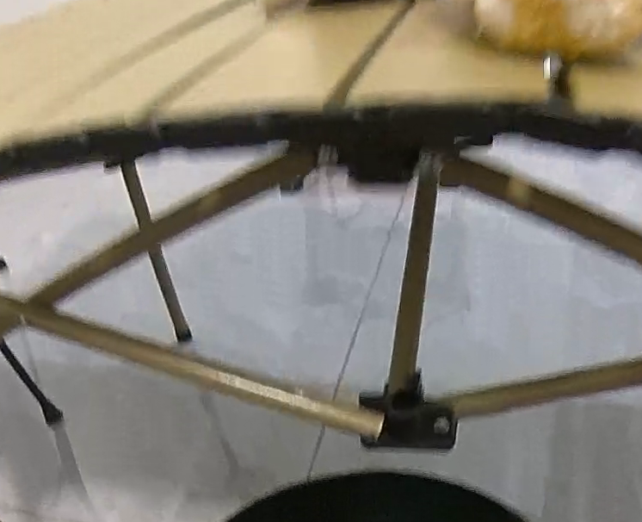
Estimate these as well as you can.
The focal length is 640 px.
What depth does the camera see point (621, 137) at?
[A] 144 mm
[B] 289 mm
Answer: [A]
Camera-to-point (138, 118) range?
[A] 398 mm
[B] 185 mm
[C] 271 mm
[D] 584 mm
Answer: [B]
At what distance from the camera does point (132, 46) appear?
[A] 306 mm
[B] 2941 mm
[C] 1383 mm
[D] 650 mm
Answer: [A]
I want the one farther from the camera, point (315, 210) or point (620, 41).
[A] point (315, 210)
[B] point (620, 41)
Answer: [A]
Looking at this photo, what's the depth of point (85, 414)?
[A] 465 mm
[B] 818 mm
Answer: [B]
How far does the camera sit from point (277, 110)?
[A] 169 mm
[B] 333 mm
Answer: [A]
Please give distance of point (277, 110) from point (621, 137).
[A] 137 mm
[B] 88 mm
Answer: [B]
